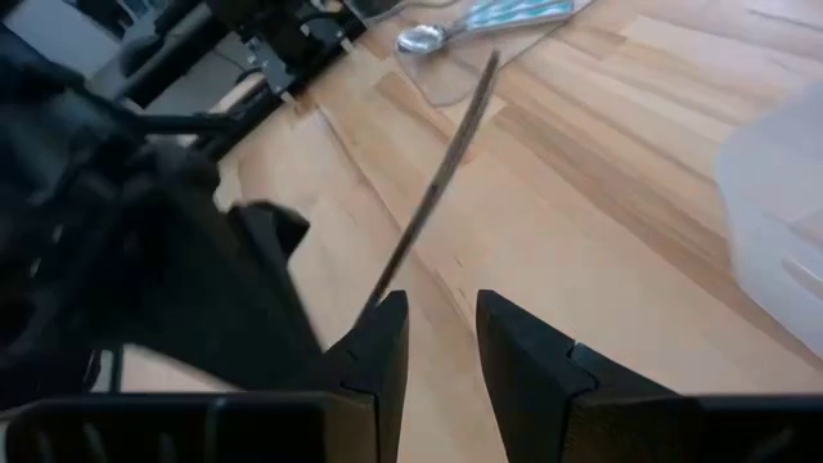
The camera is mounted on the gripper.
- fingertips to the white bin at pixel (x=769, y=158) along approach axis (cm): 6.3
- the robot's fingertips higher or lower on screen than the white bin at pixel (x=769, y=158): lower
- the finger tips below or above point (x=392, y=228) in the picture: below
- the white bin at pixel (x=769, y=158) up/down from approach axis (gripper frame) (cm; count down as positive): -2.7
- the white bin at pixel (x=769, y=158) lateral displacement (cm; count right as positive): 12.9
